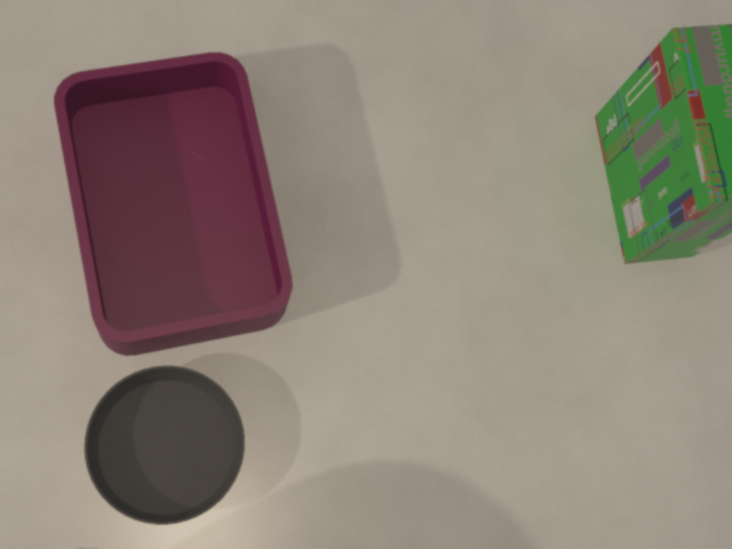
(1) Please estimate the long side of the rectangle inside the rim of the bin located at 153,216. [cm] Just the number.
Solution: 9.9
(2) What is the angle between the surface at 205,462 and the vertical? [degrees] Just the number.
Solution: 90
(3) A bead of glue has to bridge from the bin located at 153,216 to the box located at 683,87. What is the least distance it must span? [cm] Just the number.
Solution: 14.2
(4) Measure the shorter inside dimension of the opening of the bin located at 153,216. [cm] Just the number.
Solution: 6.6
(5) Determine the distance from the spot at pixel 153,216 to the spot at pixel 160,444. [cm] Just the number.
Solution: 8.9
